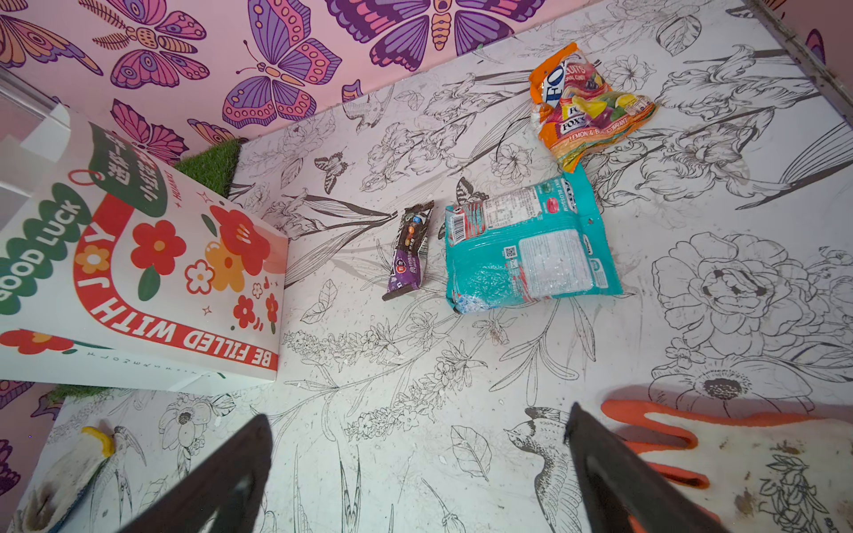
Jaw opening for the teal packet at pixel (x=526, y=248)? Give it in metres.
about 0.116 m
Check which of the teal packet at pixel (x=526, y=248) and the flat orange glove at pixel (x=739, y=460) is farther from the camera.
the teal packet
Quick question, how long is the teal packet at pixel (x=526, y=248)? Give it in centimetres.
about 16.5 cm
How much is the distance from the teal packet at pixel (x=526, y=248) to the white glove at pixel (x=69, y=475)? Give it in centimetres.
about 70.9 cm
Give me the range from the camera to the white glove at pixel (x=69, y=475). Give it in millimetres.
about 441 mm
